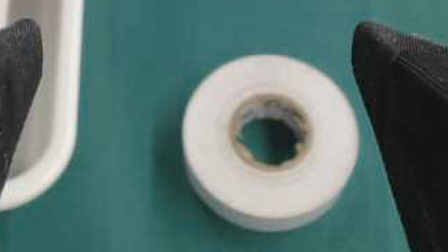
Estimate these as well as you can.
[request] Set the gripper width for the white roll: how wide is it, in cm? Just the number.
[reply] 7.6
